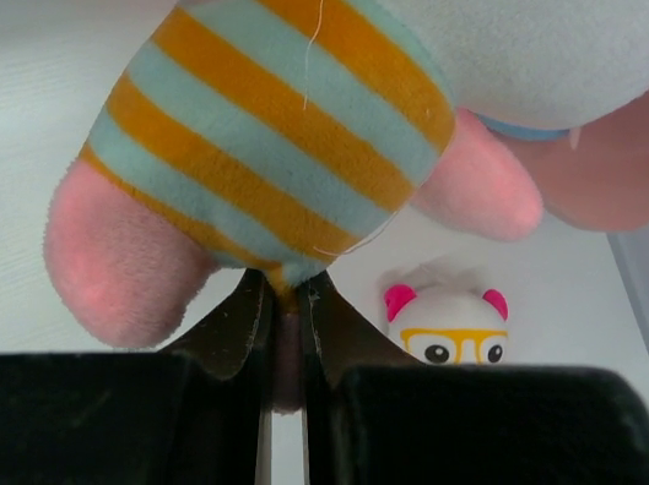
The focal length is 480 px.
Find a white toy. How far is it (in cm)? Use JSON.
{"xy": [442, 325], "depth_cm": 46.3}
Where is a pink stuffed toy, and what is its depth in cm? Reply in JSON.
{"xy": [542, 12], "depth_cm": 8.4}
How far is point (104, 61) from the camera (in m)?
0.459
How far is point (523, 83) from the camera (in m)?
0.095
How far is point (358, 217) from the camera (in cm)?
10.6
